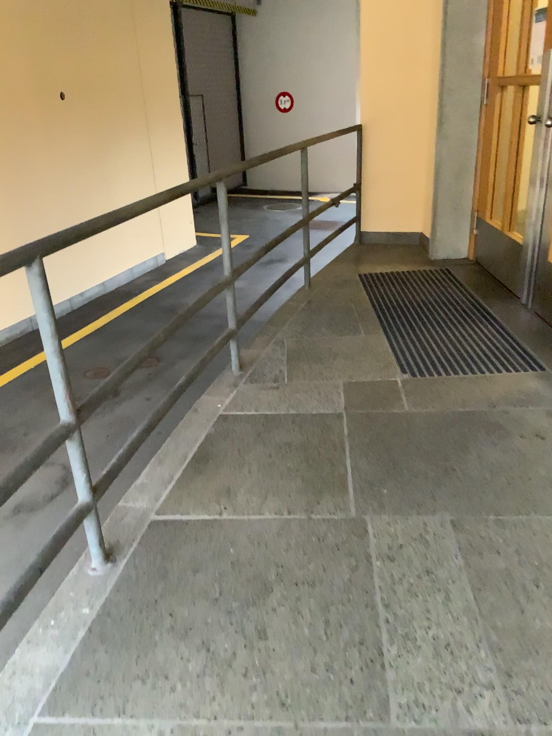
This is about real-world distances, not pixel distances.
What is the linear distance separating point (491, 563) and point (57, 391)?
126cm

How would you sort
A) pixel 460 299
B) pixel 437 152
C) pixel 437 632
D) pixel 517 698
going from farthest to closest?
pixel 437 152 > pixel 460 299 > pixel 437 632 > pixel 517 698

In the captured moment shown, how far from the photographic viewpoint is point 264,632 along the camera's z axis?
59.3 inches

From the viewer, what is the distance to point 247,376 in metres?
2.89

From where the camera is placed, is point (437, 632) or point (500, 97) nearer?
point (437, 632)

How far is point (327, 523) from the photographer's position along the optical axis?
1.88 metres

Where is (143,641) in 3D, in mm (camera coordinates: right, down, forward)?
(-322, 692, 1500)

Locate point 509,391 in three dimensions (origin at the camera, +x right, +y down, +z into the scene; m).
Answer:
(1.00, 0.13, 2.61)

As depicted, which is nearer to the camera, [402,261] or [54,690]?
[54,690]

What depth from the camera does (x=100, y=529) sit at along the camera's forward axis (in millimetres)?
1879

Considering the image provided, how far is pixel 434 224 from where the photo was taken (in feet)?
14.9

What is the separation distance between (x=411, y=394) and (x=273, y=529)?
103cm

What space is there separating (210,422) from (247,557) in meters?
0.83

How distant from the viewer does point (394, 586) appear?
1.62m

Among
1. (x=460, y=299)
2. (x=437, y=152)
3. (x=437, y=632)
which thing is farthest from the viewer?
(x=437, y=152)

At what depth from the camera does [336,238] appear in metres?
4.55

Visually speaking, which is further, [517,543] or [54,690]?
[517,543]

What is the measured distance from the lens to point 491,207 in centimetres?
405

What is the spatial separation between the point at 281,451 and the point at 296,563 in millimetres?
602

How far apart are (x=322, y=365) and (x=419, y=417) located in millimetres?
644

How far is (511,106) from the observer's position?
3676 mm

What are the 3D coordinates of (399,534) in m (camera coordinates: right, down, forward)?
(0.37, 0.52, 1.81)

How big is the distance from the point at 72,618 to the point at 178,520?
448mm
